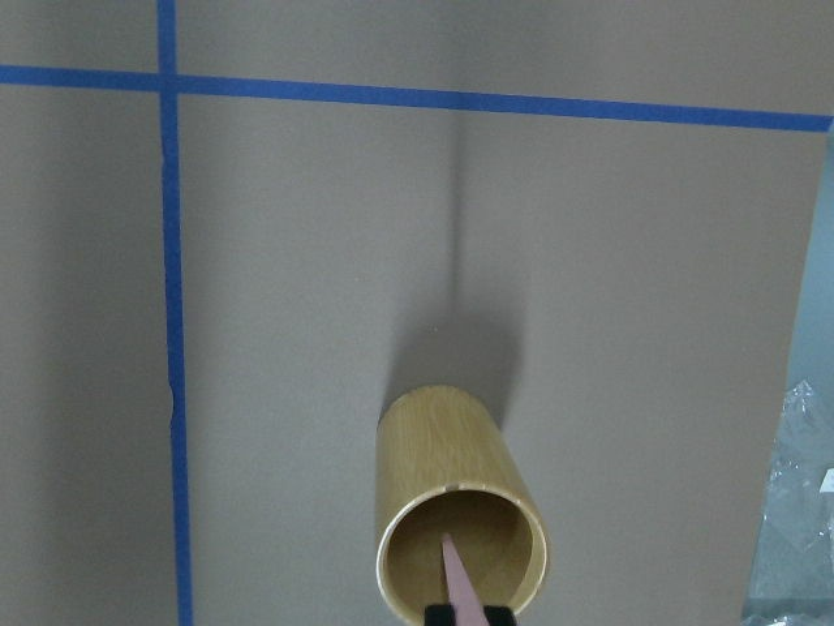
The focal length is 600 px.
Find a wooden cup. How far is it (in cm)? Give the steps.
Position in the image: (447, 475)
Edge pixels: (377, 506), (534, 506)
Apparent span = 534 - 377 = 157 px
Physical span: about 7.6 cm
Distance from the camera = focal length * physical span / apparent span = 600 * 7.6 / 157 = 29.0 cm
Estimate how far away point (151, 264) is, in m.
0.366
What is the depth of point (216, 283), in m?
0.370
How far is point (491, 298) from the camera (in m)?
0.383
